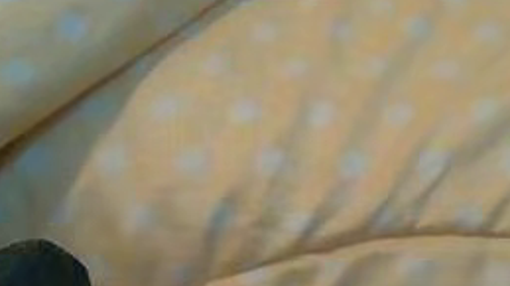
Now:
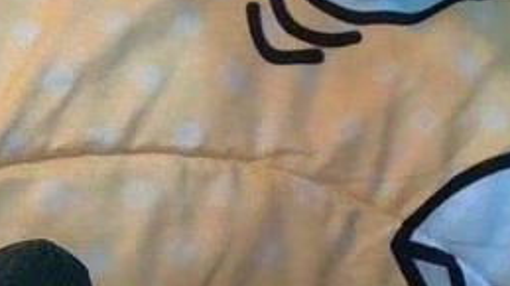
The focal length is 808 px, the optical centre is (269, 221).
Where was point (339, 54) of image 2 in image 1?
out of view
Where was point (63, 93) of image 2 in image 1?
[433, 175]
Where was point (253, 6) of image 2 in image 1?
out of view
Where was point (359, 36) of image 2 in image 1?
out of view
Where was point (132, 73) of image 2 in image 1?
[499, 160]
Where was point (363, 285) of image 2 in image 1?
out of view
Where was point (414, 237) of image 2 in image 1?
out of view
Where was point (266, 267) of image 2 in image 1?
out of view
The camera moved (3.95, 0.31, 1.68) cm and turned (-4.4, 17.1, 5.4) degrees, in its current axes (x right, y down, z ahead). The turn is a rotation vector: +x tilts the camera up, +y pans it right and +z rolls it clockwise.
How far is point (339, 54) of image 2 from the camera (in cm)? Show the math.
In image 1: out of view, so can't triangulate
Depth by eye ≈ 31.1 cm
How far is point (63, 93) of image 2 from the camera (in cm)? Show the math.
In image 1: (433, 175)
Lens distortion: small
Corrected for the turn = (433, 175) rotated by (4.4, -17.1, -5.4) degrees = (182, 109)
Parallax in x = 182 - 63 = 119 px
Pixels from centre = 182 - 269 = -87 px
Depth = (focal length × move right - pixels from centre × move ahead) / parallax = (808 × 3.95 - (-87) × 1.68) / 119 = (3191.6 - (-146.16)) / 119 = 3337.76 / 119 = 28.0 cm
